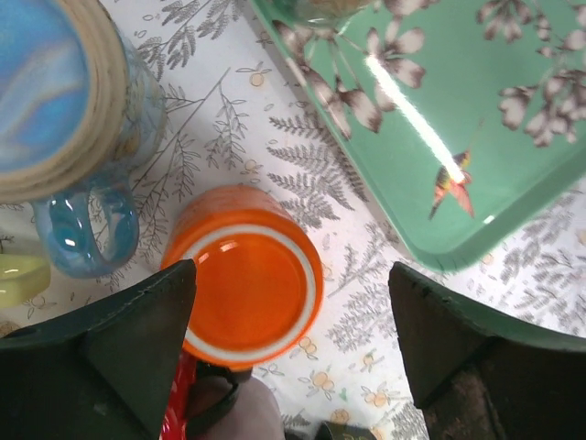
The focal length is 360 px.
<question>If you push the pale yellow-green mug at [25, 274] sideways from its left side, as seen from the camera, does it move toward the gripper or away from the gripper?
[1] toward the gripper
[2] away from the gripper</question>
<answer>[1]</answer>
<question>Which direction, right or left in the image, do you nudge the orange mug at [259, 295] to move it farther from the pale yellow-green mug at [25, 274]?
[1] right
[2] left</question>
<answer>[1]</answer>
